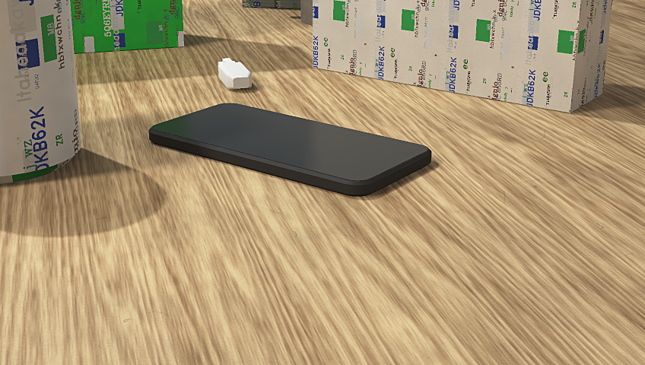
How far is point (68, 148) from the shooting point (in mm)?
524

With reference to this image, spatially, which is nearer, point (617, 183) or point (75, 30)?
point (617, 183)

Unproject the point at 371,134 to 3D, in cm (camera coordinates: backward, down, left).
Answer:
(-56.0, -2.6, -2.7)

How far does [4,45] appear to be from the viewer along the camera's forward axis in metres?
0.48

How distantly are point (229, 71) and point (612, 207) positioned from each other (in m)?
0.29

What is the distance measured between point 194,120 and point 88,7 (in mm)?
229

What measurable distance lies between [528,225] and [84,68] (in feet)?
1.29

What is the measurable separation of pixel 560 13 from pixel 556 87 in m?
0.05

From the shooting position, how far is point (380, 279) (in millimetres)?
407

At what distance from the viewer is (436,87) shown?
2.233 ft

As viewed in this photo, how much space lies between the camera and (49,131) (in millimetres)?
509

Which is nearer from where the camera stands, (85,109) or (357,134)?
(357,134)

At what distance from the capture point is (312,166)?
1.675ft

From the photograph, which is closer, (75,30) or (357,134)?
(357,134)

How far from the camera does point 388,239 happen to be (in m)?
0.45

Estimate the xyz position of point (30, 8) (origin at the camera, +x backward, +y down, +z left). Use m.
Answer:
(-0.484, -0.083, 0.139)

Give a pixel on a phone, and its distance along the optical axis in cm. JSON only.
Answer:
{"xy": [293, 147], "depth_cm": 53.8}

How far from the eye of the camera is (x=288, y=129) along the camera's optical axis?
568 mm
